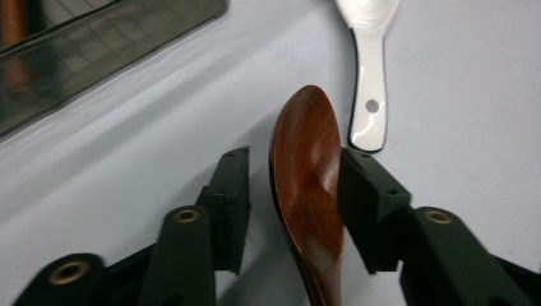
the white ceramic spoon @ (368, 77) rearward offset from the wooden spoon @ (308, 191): 4.1 centimetres
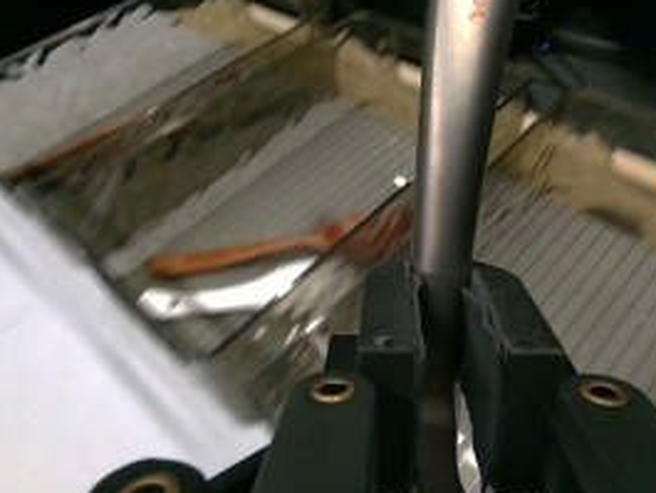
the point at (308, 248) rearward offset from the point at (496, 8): 27.9 centimetres
